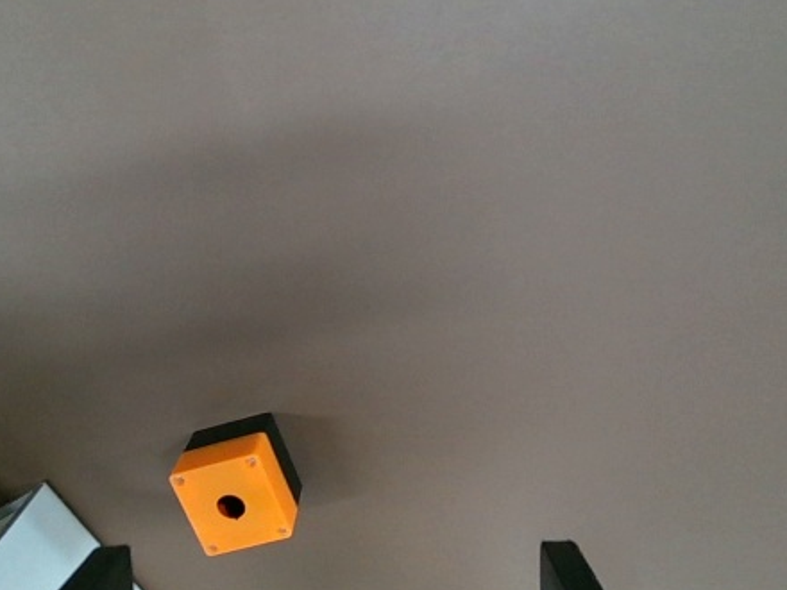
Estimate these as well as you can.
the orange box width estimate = 0.09 m
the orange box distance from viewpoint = 0.51 m
